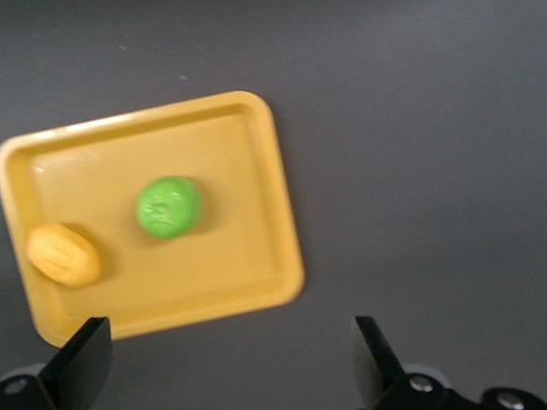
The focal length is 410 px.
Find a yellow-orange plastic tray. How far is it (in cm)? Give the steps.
Pixel: (80, 175)
Endpoints: (14, 248), (286, 192)
Span in the image = sqrt((286 - 14)^2 + (248 - 192)^2) = 278 px
True span: about 33.0 cm
Depth = focal length * true span / span in the image = 410 * 33.0 / 278 = 48.7 cm
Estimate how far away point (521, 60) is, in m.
0.519
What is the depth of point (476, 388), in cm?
55.4
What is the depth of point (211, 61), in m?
0.503
